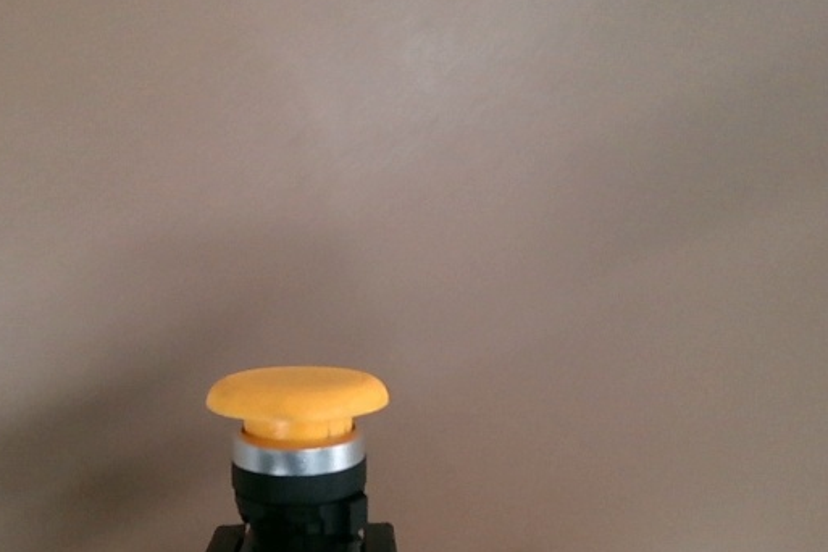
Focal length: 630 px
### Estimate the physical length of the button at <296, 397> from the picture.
3.9 cm

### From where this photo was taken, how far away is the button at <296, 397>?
13.1 cm

